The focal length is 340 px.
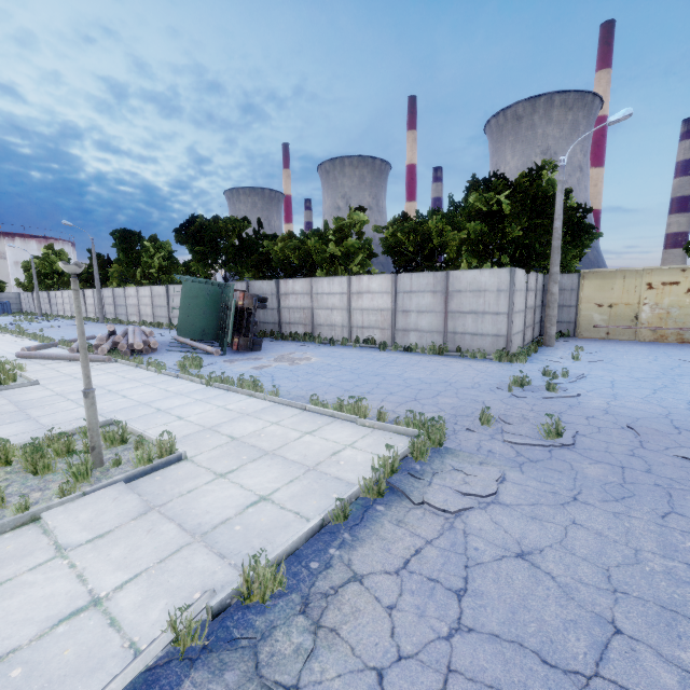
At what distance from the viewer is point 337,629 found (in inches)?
115

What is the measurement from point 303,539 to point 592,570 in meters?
3.00

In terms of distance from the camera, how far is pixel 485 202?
664 inches

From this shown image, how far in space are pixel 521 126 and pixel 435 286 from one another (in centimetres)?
8396

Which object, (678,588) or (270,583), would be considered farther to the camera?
(678,588)

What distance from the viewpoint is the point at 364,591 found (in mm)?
3285

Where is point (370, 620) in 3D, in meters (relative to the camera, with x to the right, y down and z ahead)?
(0.22, 2.39, 2.99)

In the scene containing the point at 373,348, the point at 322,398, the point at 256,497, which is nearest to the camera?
the point at 256,497

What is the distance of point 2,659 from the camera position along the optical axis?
8.91 feet

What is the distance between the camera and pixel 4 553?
384cm

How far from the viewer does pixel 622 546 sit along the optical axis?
12.5ft

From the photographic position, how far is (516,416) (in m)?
7.61

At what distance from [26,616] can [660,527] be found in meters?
6.67

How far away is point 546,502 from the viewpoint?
461 centimetres

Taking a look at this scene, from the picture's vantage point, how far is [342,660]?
267cm

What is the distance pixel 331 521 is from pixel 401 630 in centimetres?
149

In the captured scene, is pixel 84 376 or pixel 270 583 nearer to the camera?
pixel 270 583

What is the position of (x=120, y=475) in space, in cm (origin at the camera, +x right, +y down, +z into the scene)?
(-337, 197, 518)

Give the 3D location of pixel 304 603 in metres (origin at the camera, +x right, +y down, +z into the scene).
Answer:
(-0.37, 2.37, 3.17)

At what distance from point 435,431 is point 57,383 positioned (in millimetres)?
12263

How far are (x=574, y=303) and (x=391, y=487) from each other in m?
20.3

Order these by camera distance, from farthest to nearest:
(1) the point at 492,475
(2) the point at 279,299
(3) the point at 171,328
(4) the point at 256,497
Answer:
(3) the point at 171,328
(2) the point at 279,299
(1) the point at 492,475
(4) the point at 256,497
